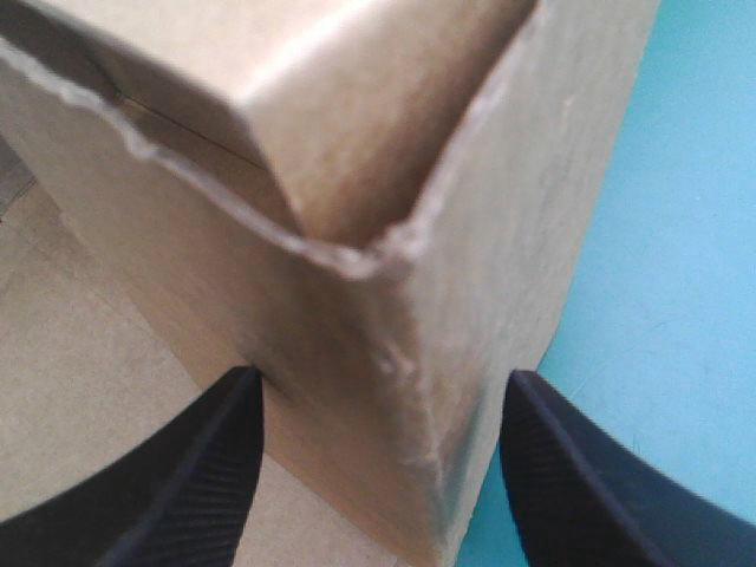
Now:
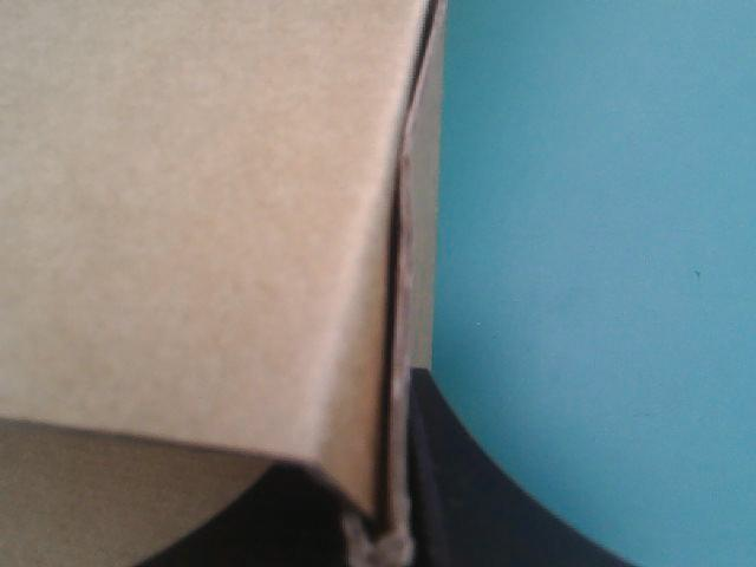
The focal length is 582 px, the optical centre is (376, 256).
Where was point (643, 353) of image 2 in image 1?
out of view
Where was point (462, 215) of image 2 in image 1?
[691, 78]
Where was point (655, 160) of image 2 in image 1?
out of view
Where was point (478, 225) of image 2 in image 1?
[710, 91]
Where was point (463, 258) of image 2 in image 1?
[683, 122]
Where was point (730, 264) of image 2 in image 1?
out of view
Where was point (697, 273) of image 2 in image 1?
out of view
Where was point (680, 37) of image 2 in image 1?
out of view
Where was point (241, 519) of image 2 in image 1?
on the gripper
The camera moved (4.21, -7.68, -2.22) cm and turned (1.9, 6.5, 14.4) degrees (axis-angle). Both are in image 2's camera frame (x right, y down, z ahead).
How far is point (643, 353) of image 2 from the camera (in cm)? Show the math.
Same point in image 1: out of view, so can't triangulate
Estimated depth ≈ 25.5 cm
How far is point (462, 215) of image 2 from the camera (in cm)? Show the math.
Same point in image 1: (691, 78)
Lens distortion: small
Corrected for the turn = (691, 78) rotated by (-1.9, -6.5, -14.4) degrees = (560, 46)
Parallax in y = 46 − 215 = -169 px
Pixels from centre = 46 − 256 = -210 px
Depth = (focal length × move down − pixels from centre × move ahead) ÷ parallax = (582 × (-7.68) − (-210) × (-2.22)) ÷ (-169) = (-4469.76 − 466.2) ÷ (-169) = -4935.96 ÷ (-169) = 29.2 cm
